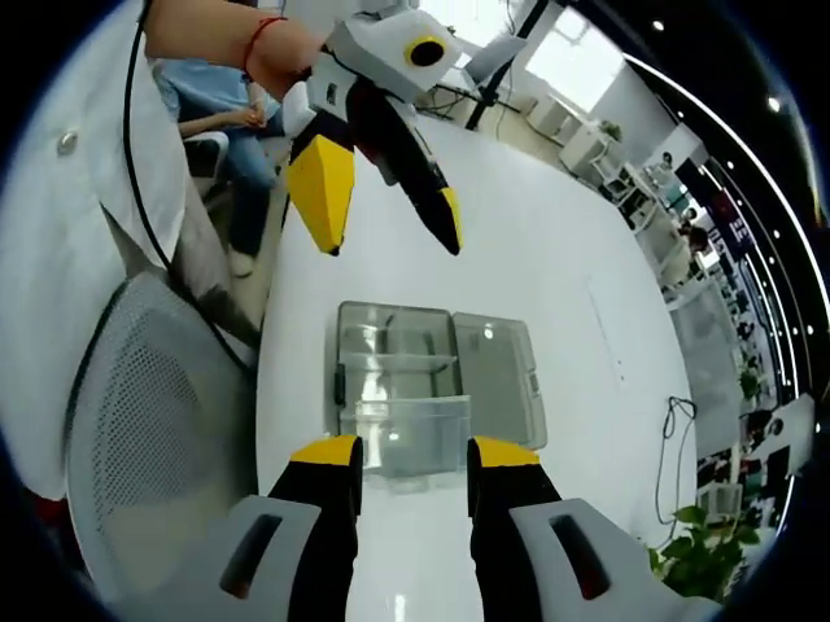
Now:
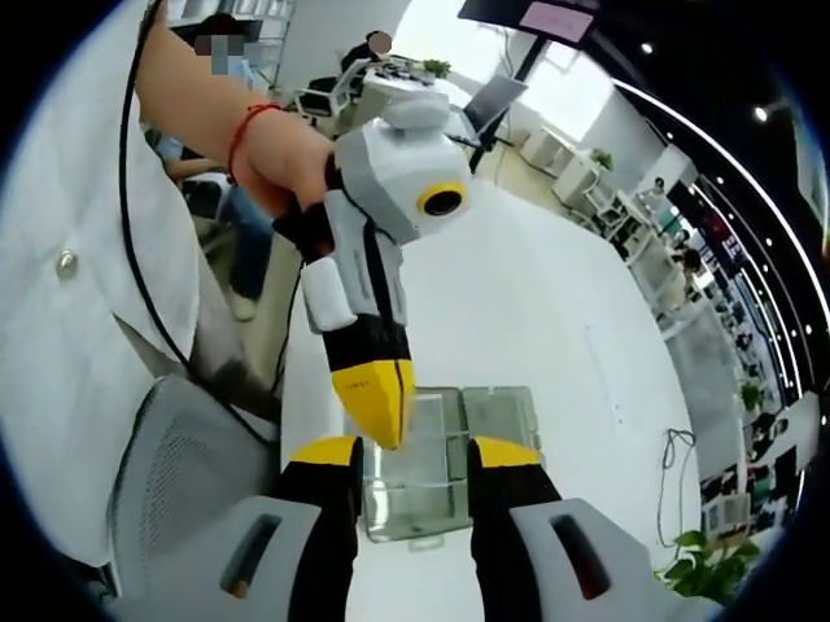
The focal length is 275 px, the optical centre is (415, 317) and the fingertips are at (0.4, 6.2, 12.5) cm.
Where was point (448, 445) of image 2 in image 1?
[436, 373]
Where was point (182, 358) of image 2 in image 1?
[167, 265]
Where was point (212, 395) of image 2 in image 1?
[192, 307]
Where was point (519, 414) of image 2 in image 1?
[514, 349]
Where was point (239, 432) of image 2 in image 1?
[213, 345]
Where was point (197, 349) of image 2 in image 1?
[180, 262]
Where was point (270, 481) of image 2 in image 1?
[245, 408]
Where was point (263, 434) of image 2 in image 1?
[240, 355]
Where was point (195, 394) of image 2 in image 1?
[168, 296]
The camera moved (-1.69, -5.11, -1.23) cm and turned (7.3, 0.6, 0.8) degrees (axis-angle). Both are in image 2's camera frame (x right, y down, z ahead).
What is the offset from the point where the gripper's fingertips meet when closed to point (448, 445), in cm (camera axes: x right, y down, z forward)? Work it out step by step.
Same point in image 1: (436, 373)
Lens distortion: too large to triangulate
Depth by eye ≈ 30.0 cm
Right of the camera ≈ 3.8 cm
Down from the camera ≈ 15.2 cm
Offset = (right, down, depth) - fingertips = (3.8, 15.2, 30.0) - (0.4, 6.2, 12.5) = (3.4, 9.0, 17.5) cm
Between the fingers? no
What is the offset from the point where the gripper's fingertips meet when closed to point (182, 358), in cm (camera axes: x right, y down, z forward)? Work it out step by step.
Same point in image 1: (167, 265)
Lens distortion: too large to triangulate
Depth by eye ≈ 14.0 cm
Right of the camera ≈ -16.5 cm
Down from the camera ≈ 2.9 cm
Offset = (right, down, depth) - fingertips = (-16.5, 2.9, 14.0) - (0.4, 6.2, 12.5) = (-16.9, -3.3, 1.5) cm
Between the fingers? no
